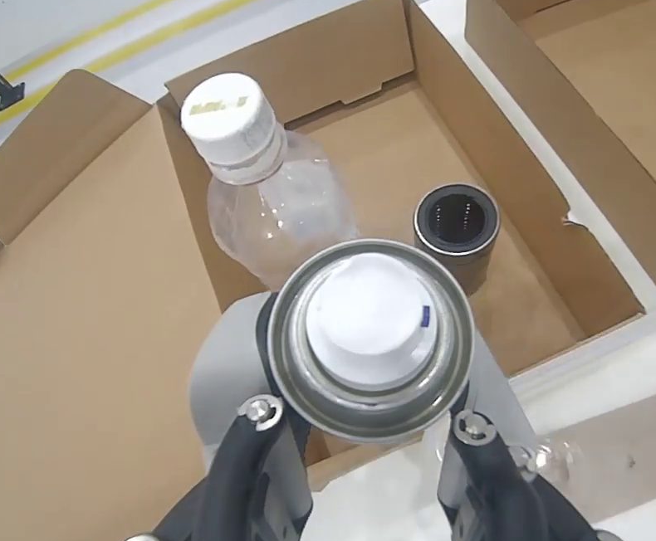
Prompt: Determine the distance from the point at column 257, row 465 to the point at column 389, row 315. I need it in m. Digits only.
Response: 0.042

Prompt: How far is the point at column 389, row 315 from me, looking through this camera, in m? Digits only.
Response: 0.084

Prompt: Which of these two is further from the camera: the black cylindrical bearing at column 457, row 221, the white cap at column 370, row 348?
Response: black cylindrical bearing

Prompt: Compare the point at column 511, row 250 with the point at column 239, row 231: which one is closer to the camera?
Response: point at column 239, row 231

Prompt: What's the range from the camera to the point at column 257, row 465, in m? Digits only.
Response: 0.081

Prompt: Which sits further from the lens, the point at column 67, row 528 or the point at column 508, row 24?
Response: point at column 508, row 24

Prompt: Give me the depth of the point at column 559, row 198. I need it in m. Digits only.
Response: 0.237

